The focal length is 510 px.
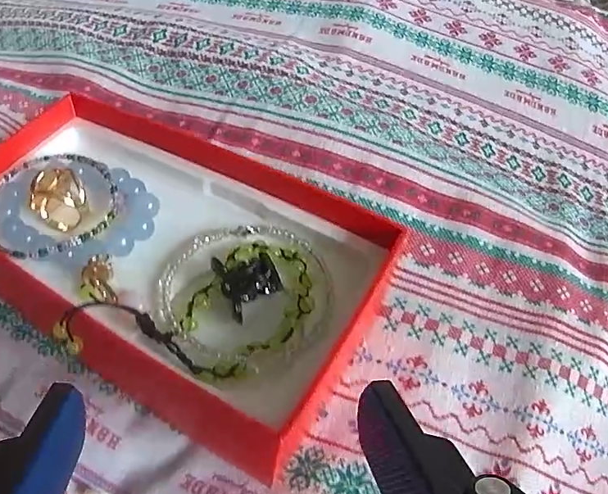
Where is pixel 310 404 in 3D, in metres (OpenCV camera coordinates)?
(0.003, 0.048, 0.148)

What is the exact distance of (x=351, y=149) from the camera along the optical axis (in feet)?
0.893

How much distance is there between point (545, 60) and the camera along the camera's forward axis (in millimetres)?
343

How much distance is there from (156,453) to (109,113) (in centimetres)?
15.8

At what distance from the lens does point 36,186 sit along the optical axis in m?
0.190

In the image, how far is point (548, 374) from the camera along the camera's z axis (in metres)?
0.202

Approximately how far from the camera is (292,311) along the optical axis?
0.180 metres

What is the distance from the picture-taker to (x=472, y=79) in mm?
339

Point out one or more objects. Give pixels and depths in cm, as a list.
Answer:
- red box (211, 423): 15.3 cm

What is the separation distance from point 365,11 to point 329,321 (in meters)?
0.277

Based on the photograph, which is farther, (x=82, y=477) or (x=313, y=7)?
(x=313, y=7)

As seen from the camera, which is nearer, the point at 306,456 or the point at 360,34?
the point at 306,456

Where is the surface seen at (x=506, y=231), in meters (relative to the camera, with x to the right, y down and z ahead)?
(0.107, -0.008, 0.250)

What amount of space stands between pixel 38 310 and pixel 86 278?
1.04 inches

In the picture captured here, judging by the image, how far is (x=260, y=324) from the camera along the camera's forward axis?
0.177 m

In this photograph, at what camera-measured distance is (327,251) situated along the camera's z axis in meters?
0.195

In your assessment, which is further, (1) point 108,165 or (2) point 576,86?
(2) point 576,86

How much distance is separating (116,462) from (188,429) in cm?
3.3
